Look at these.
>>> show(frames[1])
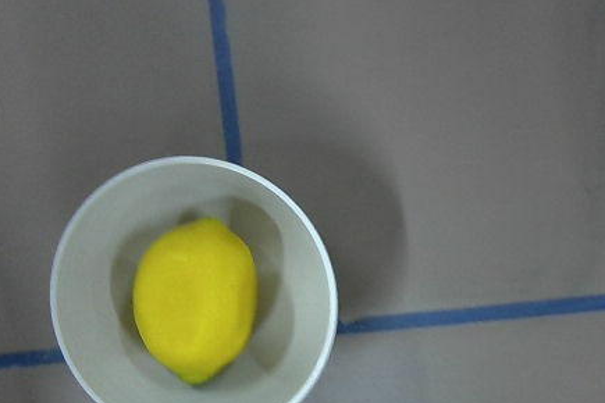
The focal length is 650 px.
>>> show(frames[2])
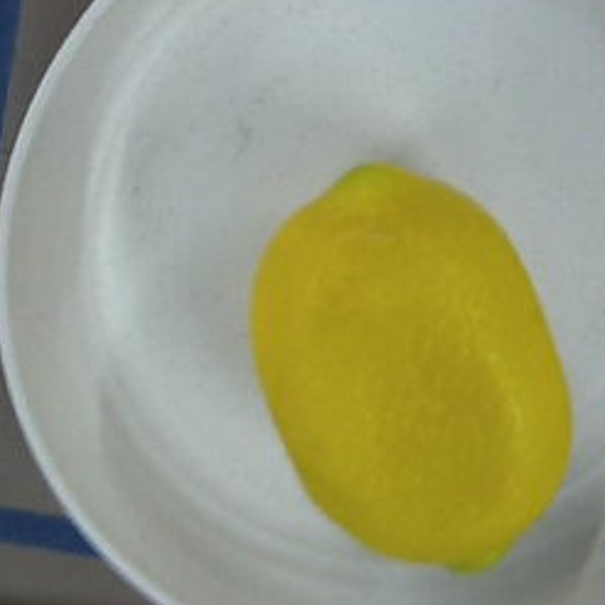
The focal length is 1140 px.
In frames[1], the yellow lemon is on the left.
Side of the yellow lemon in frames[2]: right.
